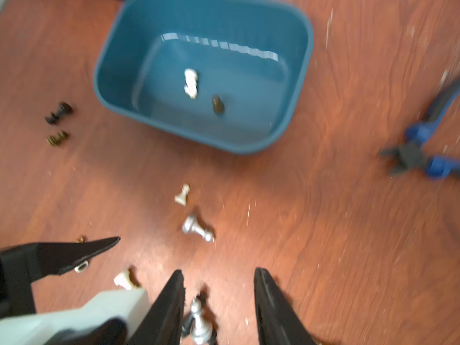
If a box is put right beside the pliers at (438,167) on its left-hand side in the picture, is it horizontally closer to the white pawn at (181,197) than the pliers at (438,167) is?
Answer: yes
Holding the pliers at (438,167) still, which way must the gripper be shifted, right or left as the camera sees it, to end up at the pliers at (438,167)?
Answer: right
